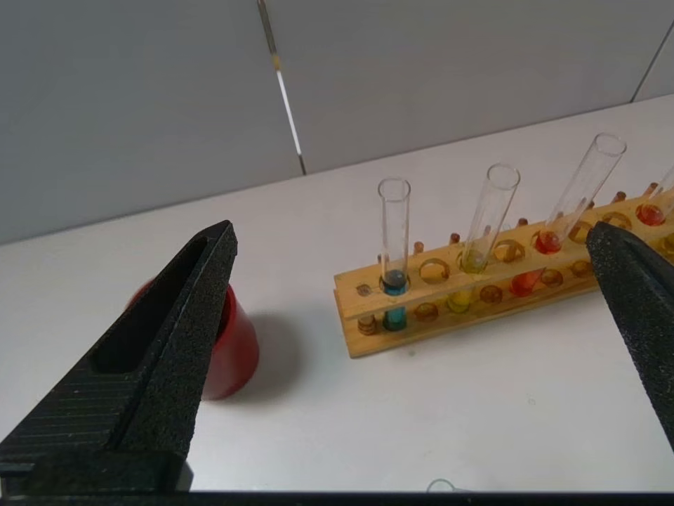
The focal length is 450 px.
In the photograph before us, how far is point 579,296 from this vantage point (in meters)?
0.398

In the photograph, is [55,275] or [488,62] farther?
[55,275]

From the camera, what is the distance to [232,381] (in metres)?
0.366

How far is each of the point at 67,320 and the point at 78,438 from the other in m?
0.439

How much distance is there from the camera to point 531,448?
0.335 m

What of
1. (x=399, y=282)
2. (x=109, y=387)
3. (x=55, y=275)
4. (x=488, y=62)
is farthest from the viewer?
(x=55, y=275)

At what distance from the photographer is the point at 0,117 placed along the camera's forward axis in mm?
385

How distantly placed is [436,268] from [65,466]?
0.293m

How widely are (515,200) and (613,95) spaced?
0.664 feet

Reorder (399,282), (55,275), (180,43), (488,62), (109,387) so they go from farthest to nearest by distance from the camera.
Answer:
(55,275) > (488,62) > (180,43) > (399,282) > (109,387)

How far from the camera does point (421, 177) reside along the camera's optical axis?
49.9cm

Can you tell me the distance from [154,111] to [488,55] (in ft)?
1.033

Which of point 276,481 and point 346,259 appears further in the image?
point 346,259

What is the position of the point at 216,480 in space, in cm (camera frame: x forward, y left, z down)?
(35.3, 9.1, 17.3)

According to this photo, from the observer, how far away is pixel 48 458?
0.217 ft

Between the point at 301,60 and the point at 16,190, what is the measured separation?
0.297 m

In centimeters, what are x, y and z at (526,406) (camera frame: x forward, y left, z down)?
(35.2, -15.3, 12.3)

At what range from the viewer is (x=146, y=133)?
425 mm

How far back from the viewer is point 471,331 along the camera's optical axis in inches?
15.48

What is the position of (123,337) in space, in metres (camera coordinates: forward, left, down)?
(0.087, 0.039, 0.016)

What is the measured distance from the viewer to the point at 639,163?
475 mm

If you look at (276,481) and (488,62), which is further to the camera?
(488,62)

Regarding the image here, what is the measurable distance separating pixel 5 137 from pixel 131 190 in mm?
110
